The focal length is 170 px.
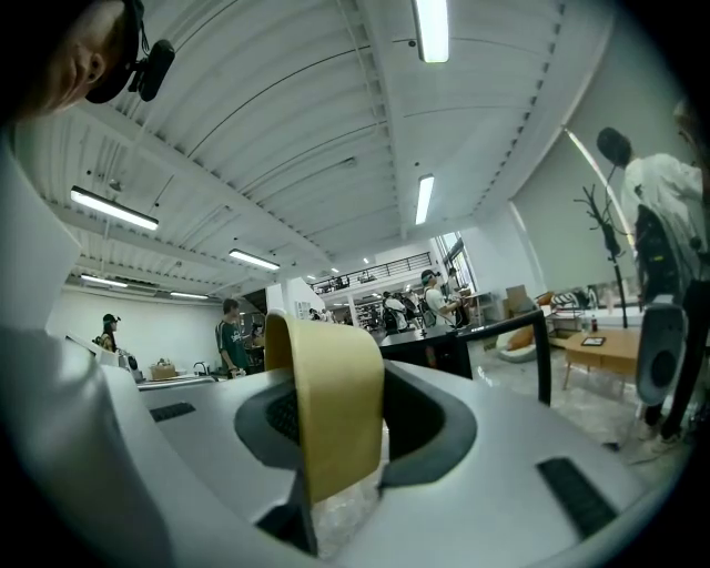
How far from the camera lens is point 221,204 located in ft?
5.748

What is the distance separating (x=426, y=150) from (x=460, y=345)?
2158 millimetres

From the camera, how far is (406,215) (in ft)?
9.742

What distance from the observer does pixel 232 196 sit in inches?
63.60

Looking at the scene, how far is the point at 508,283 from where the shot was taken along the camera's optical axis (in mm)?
2818

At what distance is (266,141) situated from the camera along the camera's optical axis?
3.934ft

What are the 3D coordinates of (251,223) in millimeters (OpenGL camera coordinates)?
(-1647, 909, -2313)

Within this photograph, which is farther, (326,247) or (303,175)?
(326,247)

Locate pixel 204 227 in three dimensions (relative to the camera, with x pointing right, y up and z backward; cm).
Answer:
(-236.3, 83.3, -202.7)

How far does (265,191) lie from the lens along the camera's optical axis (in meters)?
1.798

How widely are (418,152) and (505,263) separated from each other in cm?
287.9

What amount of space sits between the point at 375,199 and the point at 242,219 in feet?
6.766

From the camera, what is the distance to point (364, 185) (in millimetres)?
2123

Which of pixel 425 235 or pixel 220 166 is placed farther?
pixel 425 235

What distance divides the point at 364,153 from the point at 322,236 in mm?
1915

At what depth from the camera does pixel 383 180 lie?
6.795 ft

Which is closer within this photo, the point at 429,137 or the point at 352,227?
the point at 429,137

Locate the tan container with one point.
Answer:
(327,399)
